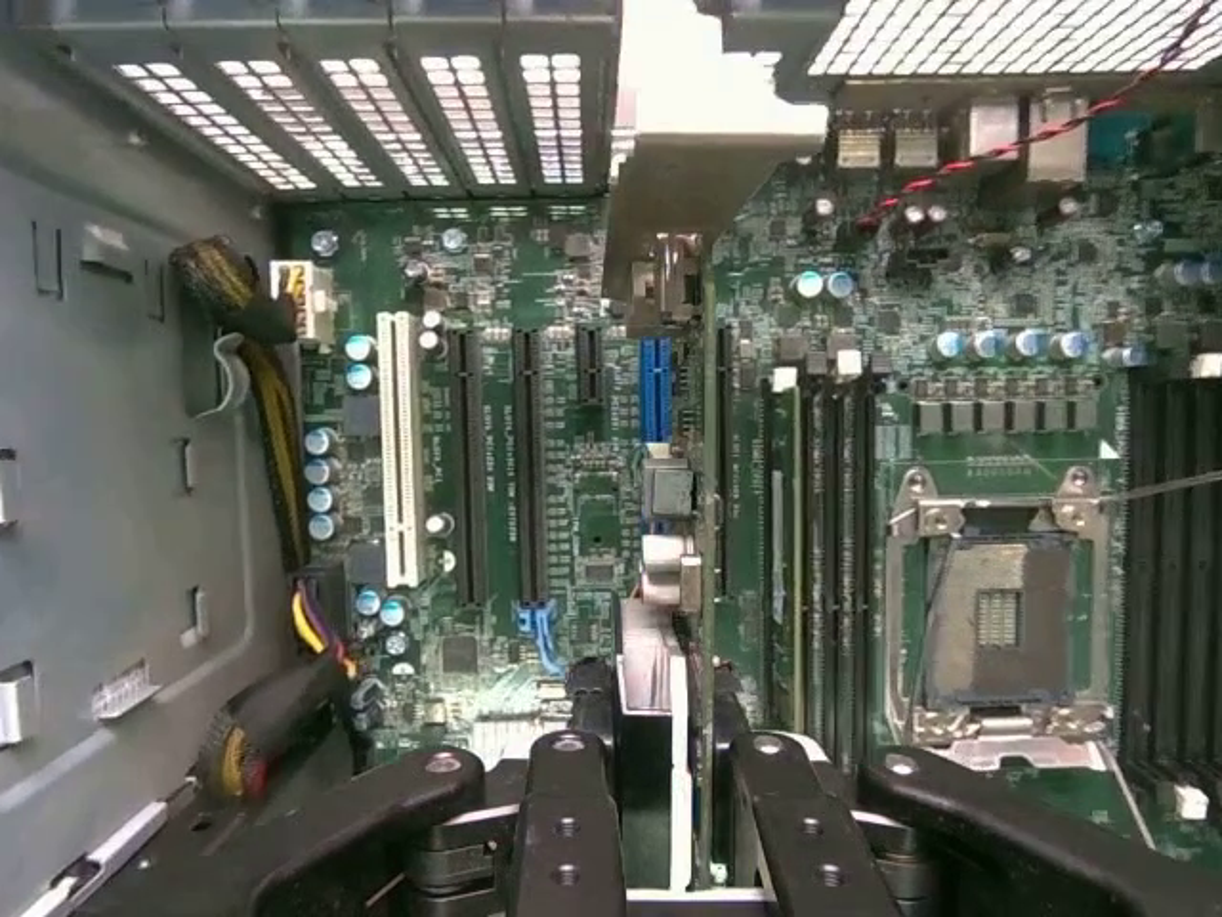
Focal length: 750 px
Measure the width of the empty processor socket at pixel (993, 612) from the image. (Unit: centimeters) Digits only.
4.7
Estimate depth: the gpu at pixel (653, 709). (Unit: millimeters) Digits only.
120
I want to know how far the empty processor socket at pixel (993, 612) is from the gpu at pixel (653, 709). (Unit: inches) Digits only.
7.1
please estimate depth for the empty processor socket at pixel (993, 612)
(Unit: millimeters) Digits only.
252
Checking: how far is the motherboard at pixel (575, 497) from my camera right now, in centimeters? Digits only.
24.8
